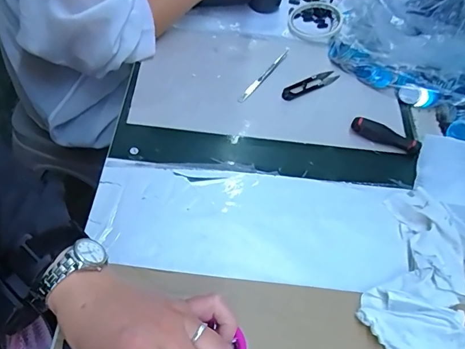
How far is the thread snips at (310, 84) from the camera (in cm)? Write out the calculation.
Opposite edges: (281, 97), (338, 73)
Real size across the view ≈ 8.9 cm
Size in the image = sqrt((338 - 281)^2 + (97 - 73)^2) = 62 px
Focal length ≈ 410 px
Depth = focal length * real size / size in the image = 410 * 8.9 / 62 = 58.9 cm
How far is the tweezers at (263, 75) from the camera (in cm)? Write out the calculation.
Opposite edges: (289, 50), (238, 102)
Real size across the view ≈ 10.6 cm
Size in the image = sqrt((289 - 238)^2 + (102 - 50)^2) = 73 px
Depth = focal length * real size / size in the image = 410 * 10.6 / 73 = 59.5 cm
